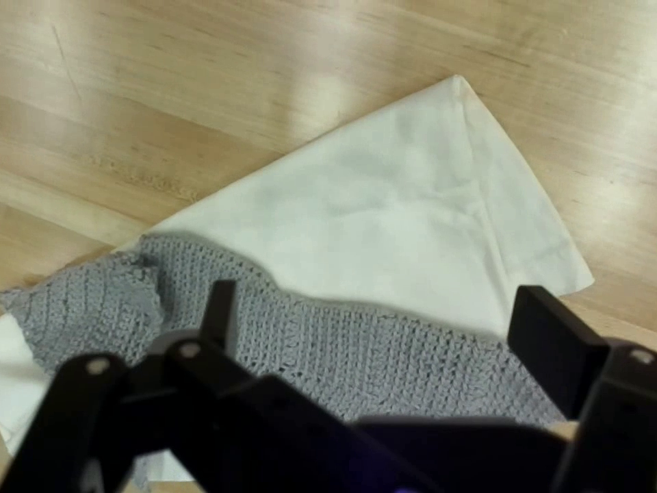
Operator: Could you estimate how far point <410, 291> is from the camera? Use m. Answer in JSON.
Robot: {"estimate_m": 0.321}
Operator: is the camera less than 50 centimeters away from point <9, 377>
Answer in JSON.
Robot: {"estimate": true}
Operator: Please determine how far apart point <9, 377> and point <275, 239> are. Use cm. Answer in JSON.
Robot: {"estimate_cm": 23.2}
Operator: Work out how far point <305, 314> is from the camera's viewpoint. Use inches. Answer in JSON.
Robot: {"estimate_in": 13.0}
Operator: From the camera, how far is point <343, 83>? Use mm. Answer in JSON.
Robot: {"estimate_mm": 292}
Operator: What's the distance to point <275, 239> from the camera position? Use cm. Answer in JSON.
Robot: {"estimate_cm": 32.5}
